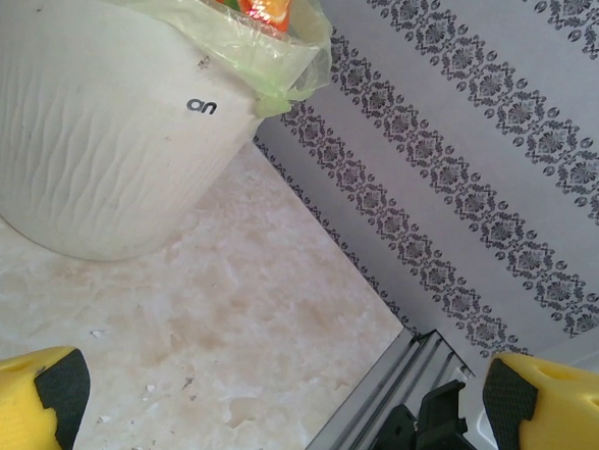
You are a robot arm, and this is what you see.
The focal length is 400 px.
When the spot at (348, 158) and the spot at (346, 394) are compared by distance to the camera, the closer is the spot at (346, 394).
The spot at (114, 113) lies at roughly 0.284 meters from the camera.
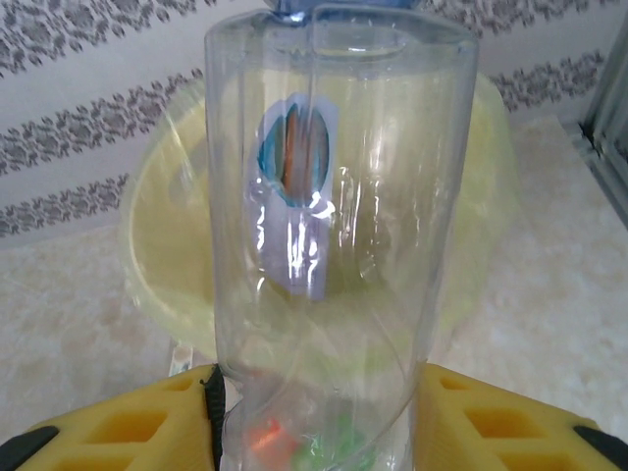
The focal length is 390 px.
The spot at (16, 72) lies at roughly 0.488 meters from the camera.
